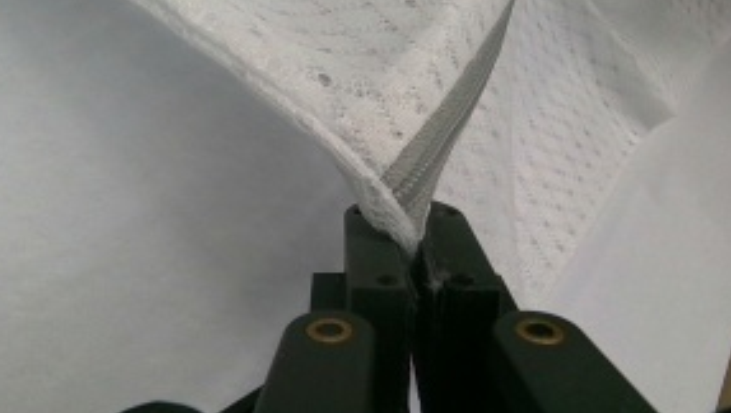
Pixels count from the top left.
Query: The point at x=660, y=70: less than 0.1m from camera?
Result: no
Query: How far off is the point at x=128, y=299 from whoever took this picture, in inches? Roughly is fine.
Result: 4in
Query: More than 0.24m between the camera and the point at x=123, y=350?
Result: no
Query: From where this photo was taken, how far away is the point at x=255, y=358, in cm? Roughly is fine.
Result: 11cm
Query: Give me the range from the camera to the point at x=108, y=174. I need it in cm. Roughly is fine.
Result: 11cm
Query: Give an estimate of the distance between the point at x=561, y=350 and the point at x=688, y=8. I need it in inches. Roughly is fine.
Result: 9in
